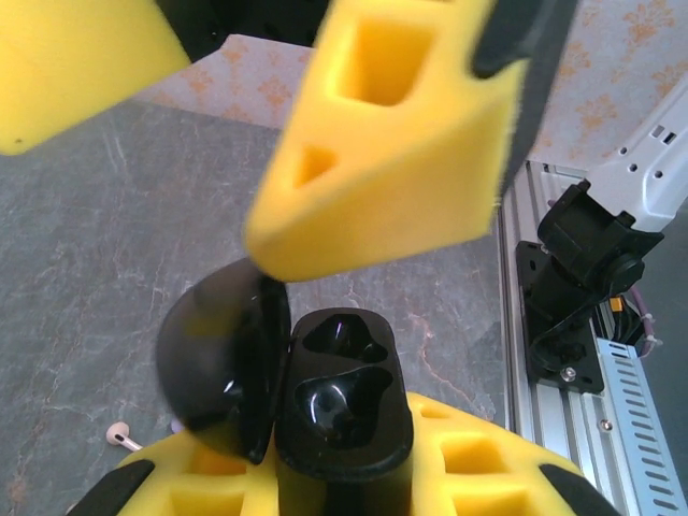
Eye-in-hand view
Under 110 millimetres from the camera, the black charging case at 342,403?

yes

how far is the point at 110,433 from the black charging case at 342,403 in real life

334 millimetres

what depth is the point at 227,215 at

529 millimetres

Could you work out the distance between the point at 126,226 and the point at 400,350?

350 millimetres

